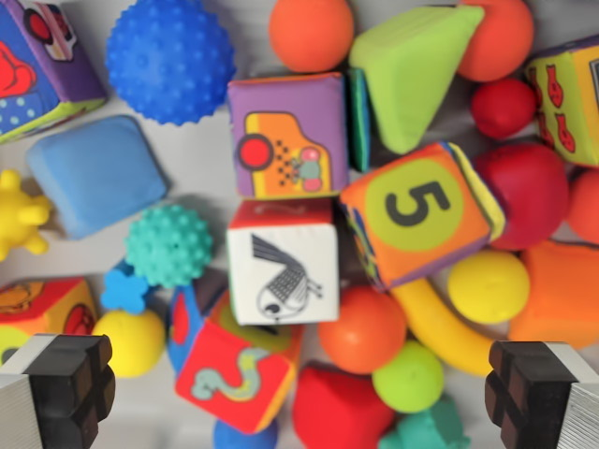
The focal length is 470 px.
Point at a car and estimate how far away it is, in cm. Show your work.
Position in the image: (288, 134)
Endpoints: (238, 156), (328, 152)
Size in the image = sqrt((328 - 238)**2 + (156 - 152)**2) = 90 px
Physical size ~ 5.9 cm
Depth = focal length * physical size / size in the image = 470 * 5.9 / 90 = 30.8 cm
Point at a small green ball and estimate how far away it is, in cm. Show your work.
Position in the image: (408, 377)
Endpoints: (386, 403), (436, 358)
Size in the image = sqrt((436 - 386)**2 + (403 - 358)**2) = 67 px
Physical size ~ 5.6 cm
Depth = focal length * physical size / size in the image = 470 * 5.6 / 67 = 39.3 cm
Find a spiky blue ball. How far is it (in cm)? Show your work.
Position in the image: (170, 60)
Endpoints: (105, 62), (234, 62)
Size in the image = 234 - 105 = 129 px
Physical size ~ 8.3 cm
Depth = focal length * physical size / size in the image = 470 * 8.3 / 129 = 30.2 cm
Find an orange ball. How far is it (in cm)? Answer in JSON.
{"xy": [361, 329], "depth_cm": 36.2}
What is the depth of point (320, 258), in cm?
33.4
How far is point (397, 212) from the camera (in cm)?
31.1
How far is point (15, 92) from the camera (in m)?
0.307
